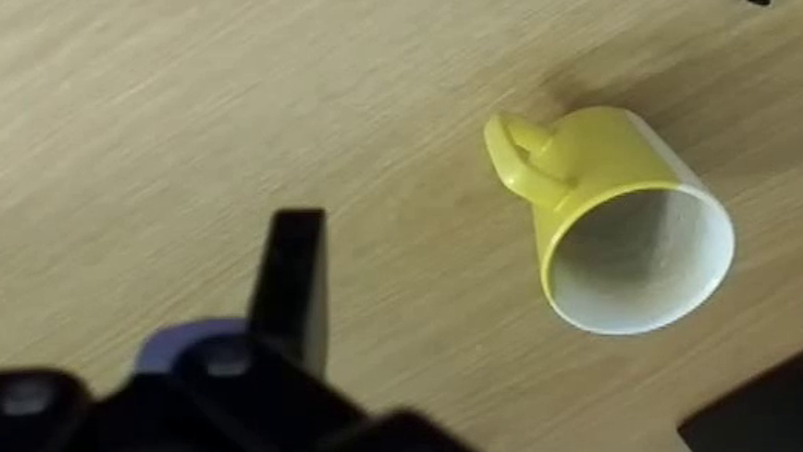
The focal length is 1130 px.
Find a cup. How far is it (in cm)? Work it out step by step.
Position in the image: (603, 159)
Edges: (579, 110), (665, 327)
Apparent size = √((665 − 579)² + (327 − 110)²) = 233 px
Physical size ≈ 12.2 cm
Depth = focal length × physical size ÷ apparent size = 1130 × 12.2 ÷ 233 = 59.2 cm
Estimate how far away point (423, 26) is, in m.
0.602
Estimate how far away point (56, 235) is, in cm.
63.8
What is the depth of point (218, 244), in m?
0.658
